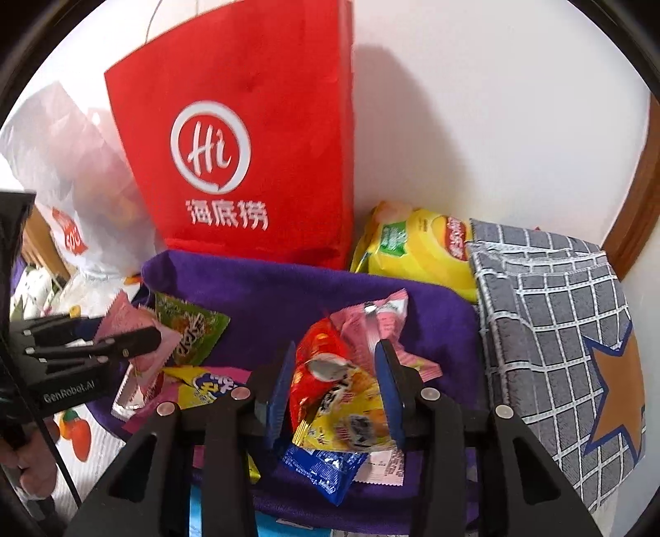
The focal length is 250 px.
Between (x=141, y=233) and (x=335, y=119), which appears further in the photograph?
(x=141, y=233)

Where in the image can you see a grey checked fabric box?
[557,339]

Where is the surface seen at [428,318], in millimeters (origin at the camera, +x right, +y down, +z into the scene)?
(82, 33, 211)

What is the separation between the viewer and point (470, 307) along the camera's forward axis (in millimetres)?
213

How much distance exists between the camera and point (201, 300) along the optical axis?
0.25 meters

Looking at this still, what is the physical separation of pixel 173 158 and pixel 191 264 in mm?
125

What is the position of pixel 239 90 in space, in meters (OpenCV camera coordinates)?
(-0.065, -0.129, 0.128)

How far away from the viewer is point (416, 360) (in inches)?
6.51

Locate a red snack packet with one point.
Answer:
[317, 372]

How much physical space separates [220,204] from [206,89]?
108 millimetres

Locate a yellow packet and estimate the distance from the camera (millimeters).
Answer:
[350,417], 124 millimeters

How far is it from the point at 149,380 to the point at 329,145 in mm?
215

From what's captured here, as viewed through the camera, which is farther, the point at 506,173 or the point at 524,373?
the point at 506,173

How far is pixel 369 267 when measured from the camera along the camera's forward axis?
24.6 centimetres

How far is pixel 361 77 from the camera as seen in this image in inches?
8.03

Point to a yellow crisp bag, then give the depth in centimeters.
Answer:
[412,252], 24.3 centimeters

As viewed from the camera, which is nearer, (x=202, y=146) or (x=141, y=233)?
(x=202, y=146)

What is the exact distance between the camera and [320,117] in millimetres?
138

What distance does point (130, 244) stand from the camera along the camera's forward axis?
0.822 ft

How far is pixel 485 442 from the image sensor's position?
59 mm

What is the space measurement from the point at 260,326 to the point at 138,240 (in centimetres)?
21.1
